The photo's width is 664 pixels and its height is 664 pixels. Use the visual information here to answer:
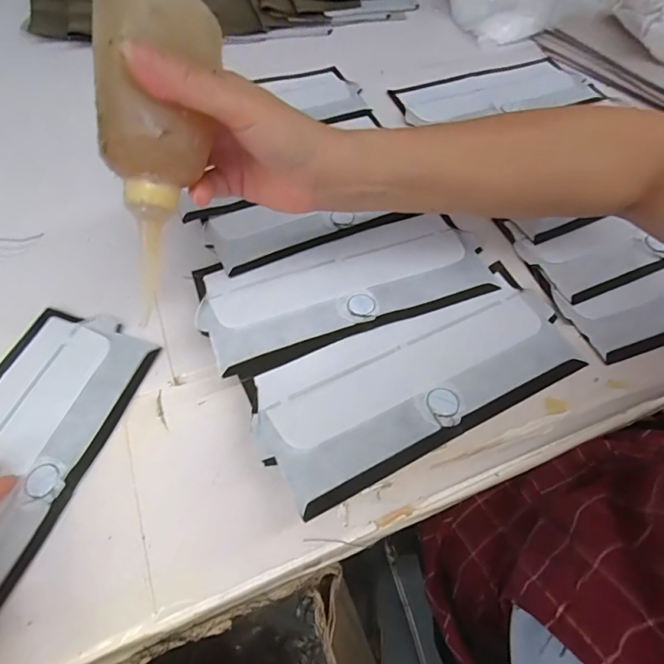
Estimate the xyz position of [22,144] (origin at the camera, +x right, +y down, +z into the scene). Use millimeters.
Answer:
(-325, -197, 448)

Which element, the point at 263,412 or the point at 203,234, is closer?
the point at 263,412

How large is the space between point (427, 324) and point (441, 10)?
1.923 feet

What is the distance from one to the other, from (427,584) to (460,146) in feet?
1.30

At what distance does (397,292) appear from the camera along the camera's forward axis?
1.138 ft

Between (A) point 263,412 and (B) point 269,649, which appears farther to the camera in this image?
(B) point 269,649

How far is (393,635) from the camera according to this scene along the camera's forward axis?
2.748 feet

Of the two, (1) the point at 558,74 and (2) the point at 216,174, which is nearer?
(2) the point at 216,174

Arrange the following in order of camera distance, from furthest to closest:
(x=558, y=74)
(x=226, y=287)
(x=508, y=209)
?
(x=558, y=74)
(x=226, y=287)
(x=508, y=209)

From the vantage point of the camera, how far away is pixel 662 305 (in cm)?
34.5

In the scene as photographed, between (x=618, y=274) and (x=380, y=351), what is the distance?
221mm

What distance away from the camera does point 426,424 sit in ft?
0.94

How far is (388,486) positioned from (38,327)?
11.87 inches

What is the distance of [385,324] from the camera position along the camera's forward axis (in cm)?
32.8

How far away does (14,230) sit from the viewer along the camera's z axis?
0.40 meters

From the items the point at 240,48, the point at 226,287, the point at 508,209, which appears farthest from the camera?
the point at 240,48

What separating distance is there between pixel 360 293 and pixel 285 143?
0.439 ft

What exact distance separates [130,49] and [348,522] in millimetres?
286

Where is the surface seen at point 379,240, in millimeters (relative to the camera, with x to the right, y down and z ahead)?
(42, -81, 377)

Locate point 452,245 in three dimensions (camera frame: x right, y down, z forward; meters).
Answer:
(0.106, -0.076, 0.377)

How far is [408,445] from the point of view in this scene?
0.28m

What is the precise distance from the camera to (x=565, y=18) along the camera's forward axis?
0.59 m

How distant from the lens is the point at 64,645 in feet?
0.79
